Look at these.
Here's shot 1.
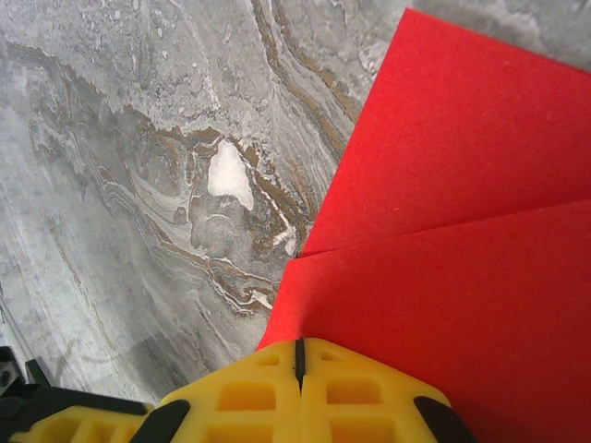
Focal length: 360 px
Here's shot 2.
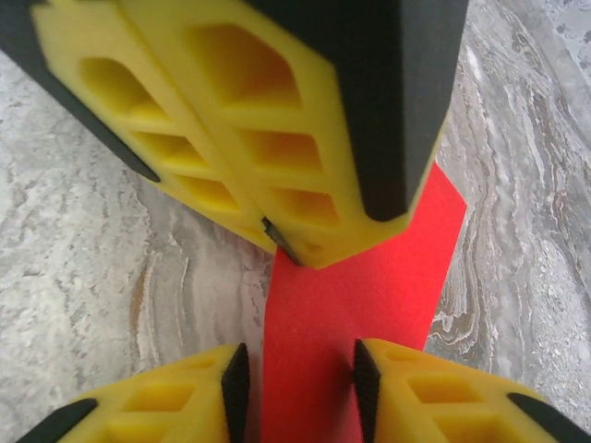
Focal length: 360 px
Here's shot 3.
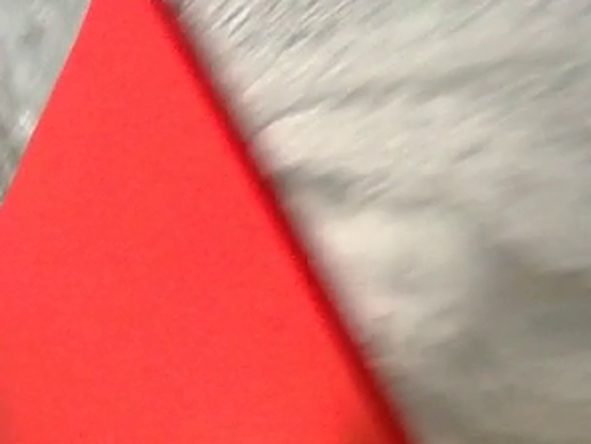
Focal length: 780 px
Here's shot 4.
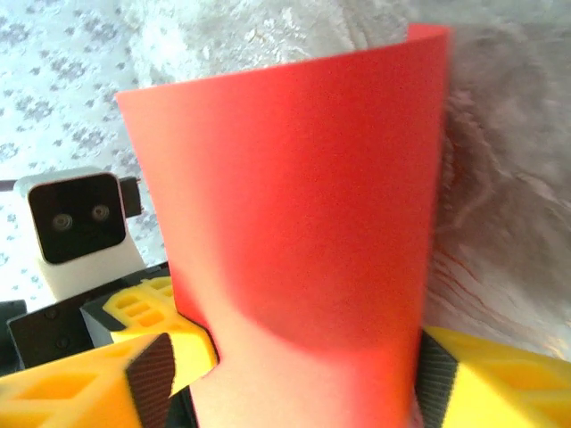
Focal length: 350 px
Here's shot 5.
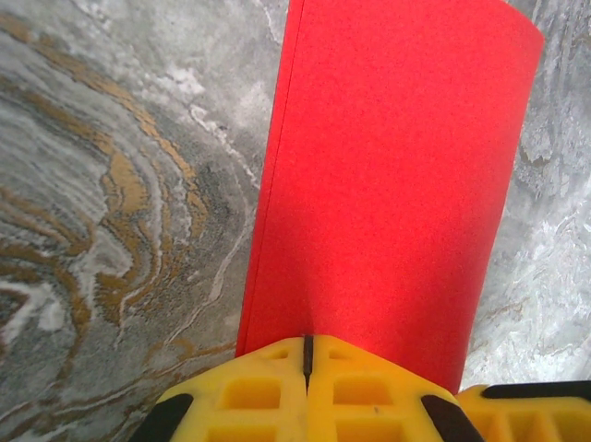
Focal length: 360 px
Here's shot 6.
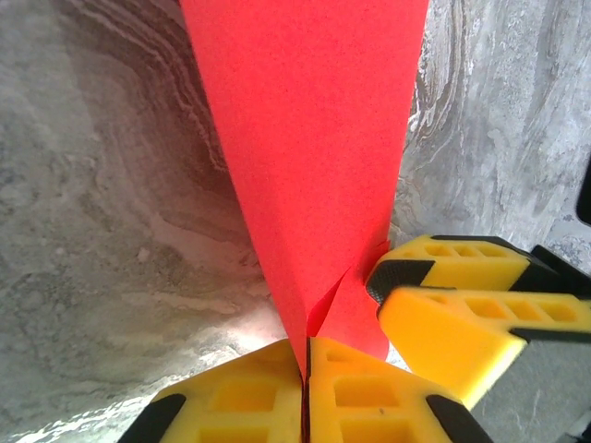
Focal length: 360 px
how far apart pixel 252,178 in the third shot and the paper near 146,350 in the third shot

1.5 inches

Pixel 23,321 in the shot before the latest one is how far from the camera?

2.1 inches

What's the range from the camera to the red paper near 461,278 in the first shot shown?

2.4 inches

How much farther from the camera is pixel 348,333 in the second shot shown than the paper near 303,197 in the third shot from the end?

1.3 inches

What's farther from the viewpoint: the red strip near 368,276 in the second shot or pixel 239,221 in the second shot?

the red strip near 368,276 in the second shot

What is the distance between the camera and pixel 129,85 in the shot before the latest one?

2.2 inches

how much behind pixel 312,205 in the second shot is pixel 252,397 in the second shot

1.3 inches

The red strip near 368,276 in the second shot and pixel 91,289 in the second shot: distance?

3.2 inches

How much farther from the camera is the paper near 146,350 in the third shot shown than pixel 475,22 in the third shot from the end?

1.0 inches

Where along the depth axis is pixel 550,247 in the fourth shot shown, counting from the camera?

3.6 inches

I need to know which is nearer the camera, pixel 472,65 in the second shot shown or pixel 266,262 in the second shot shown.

pixel 266,262 in the second shot shown

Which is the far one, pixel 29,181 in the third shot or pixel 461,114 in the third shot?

pixel 29,181 in the third shot

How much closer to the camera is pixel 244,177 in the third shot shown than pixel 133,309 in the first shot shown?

3.1 inches

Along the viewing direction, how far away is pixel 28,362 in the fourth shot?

6.1 inches

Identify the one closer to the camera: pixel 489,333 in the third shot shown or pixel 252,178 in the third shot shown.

pixel 489,333 in the third shot shown

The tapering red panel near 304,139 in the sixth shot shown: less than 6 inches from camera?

yes

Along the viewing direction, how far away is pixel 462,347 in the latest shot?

4.1 inches

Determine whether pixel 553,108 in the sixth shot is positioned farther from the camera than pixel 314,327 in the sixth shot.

yes

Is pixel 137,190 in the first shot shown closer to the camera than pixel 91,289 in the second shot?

no

